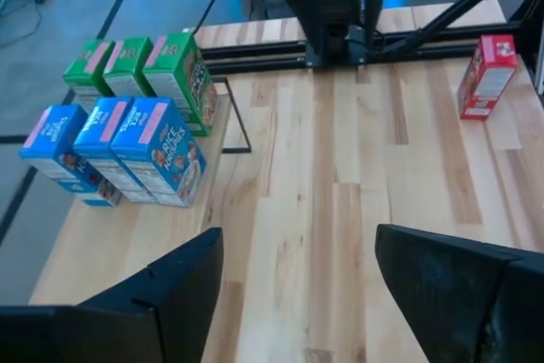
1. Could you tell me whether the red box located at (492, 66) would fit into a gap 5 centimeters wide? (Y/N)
N
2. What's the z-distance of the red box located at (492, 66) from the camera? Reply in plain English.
The red box located at (492, 66) is at a depth of 49 centimeters.
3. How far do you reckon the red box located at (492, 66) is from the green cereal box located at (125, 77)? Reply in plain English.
The real-world distance between the red box located at (492, 66) and the green cereal box located at (125, 77) is approximately 52 centimeters.
